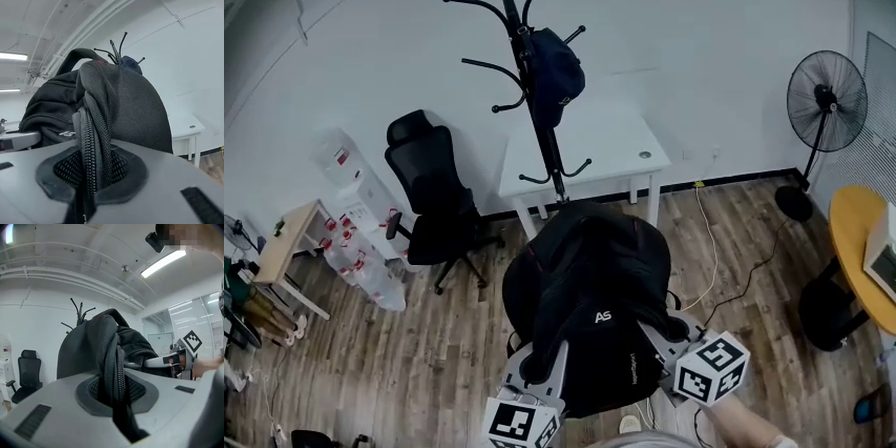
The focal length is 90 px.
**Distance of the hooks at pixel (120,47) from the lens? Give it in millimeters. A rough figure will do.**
About 595 mm

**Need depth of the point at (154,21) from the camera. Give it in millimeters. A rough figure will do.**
About 1037 mm

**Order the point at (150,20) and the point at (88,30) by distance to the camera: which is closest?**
The point at (150,20)

